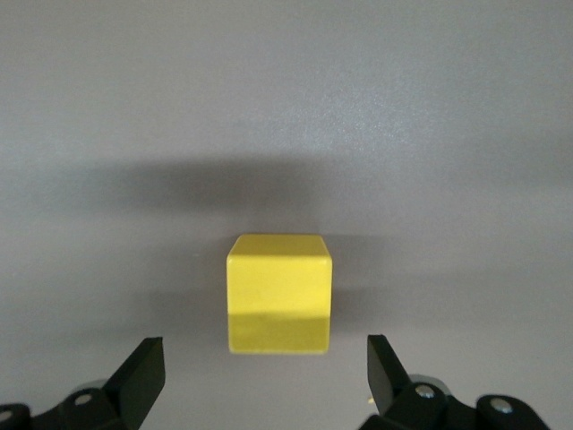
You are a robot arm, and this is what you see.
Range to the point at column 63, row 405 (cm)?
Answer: 10.1 cm
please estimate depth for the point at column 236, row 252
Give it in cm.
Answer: 16.8 cm
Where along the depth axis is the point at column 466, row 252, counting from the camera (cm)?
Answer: 20.4 cm
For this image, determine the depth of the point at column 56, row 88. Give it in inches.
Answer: 7.4 in
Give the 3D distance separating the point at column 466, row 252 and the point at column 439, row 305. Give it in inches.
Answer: 1.4 in
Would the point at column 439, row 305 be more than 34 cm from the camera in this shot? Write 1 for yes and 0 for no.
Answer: 0
